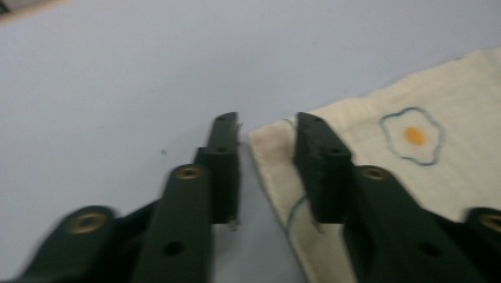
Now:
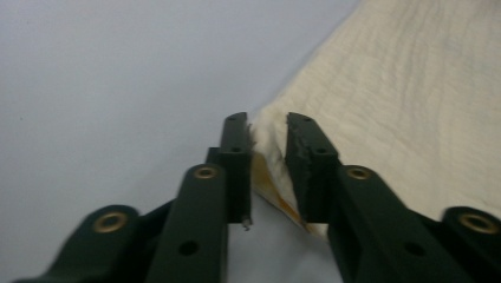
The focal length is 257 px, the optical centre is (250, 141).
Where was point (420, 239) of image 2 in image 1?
on the gripper
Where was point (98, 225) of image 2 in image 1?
on the gripper
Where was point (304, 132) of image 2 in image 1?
on the gripper
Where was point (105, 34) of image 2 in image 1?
out of view
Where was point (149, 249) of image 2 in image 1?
on the gripper
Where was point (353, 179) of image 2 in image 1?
on the gripper
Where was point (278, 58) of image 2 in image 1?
out of view
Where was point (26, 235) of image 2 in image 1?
out of view
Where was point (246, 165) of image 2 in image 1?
on the gripper
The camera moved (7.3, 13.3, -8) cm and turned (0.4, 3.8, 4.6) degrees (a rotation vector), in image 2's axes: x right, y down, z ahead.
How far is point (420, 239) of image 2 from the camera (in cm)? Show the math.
Match in image 1: it moves with the camera, so can't triangulate
Estimated depth ≈ 5.3 cm
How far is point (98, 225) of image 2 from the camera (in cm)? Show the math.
Match in image 1: it moves with the camera, so can't triangulate
Estimated depth ≈ 5.9 cm
